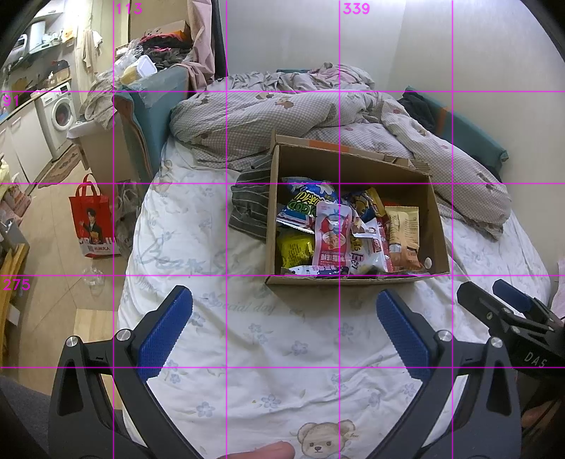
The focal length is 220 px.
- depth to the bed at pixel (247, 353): 240 mm
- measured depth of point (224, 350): 238 mm
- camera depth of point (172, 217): 381 mm
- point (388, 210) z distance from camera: 322 mm
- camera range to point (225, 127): 475 mm
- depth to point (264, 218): 367 mm
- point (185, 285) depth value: 290 mm
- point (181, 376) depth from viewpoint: 201 mm
